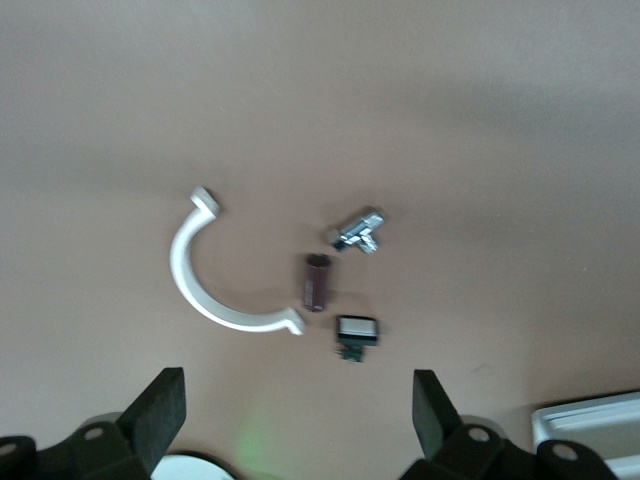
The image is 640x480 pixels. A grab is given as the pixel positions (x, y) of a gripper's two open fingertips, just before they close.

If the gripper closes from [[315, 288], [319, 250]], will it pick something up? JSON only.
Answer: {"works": false, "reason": "finger_hits_object"}

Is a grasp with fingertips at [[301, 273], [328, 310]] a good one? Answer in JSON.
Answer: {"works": false, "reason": "slips"}

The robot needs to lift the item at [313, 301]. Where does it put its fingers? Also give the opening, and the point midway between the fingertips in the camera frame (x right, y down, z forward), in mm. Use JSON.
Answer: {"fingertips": [[297, 279], [337, 282]], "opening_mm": 46, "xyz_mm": [-7, 42, 444]}

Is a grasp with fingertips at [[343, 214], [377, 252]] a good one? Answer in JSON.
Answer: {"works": true}

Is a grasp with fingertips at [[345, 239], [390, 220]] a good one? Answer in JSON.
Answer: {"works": false, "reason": "finger_hits_object"}

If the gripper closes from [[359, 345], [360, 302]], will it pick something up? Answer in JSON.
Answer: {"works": true}

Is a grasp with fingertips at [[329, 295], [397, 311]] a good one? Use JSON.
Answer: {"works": false, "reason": "misses"}

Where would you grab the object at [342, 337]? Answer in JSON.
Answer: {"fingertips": [[320, 325], [392, 327]]}

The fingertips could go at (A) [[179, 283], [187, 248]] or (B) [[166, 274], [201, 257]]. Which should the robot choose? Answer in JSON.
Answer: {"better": "B", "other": "finger_hits_object"}

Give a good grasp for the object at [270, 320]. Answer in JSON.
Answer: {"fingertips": [[212, 324], [215, 282]]}

